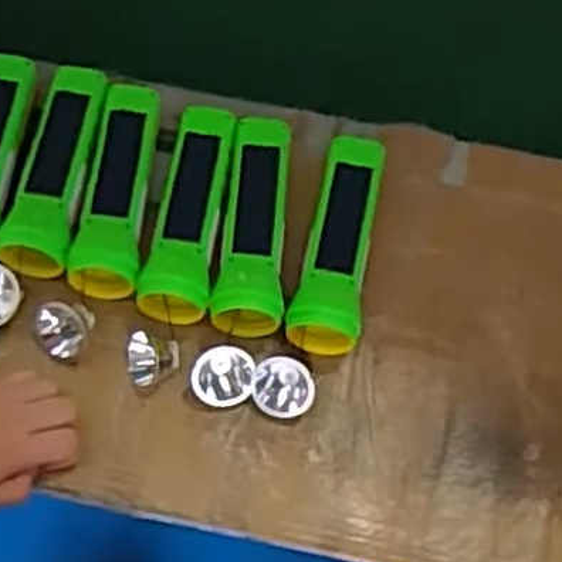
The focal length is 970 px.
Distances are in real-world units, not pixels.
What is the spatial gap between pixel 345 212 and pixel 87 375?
0.22m

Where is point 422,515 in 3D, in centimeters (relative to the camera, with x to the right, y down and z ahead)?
(9.7, 16.2, 65.8)

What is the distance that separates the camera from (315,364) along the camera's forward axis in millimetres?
692

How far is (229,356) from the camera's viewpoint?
0.68 m

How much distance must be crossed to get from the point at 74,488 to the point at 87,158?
0.24 metres

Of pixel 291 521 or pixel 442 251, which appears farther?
pixel 442 251

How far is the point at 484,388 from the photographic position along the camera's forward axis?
69.6 centimetres

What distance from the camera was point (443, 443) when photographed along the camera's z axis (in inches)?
26.72

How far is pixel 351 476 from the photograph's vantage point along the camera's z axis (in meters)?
0.66

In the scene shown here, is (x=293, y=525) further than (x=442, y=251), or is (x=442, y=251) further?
(x=442, y=251)

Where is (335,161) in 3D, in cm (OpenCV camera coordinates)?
(3.9, -8.6, 72.0)

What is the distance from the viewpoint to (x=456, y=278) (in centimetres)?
72.1

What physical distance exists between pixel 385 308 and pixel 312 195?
9.8 cm

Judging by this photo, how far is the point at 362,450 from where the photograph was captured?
672mm

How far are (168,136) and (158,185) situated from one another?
4.8 centimetres

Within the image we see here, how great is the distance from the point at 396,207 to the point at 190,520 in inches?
10.89

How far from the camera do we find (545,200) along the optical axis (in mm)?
754

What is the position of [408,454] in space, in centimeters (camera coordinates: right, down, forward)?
(8.9, 12.2, 67.4)

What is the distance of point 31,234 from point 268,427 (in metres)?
0.21

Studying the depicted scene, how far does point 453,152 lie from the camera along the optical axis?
761 millimetres
